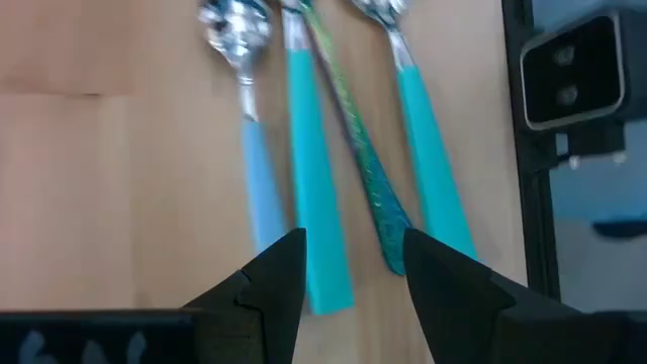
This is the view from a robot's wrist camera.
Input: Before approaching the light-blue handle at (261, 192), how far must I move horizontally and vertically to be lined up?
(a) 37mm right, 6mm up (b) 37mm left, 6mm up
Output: b
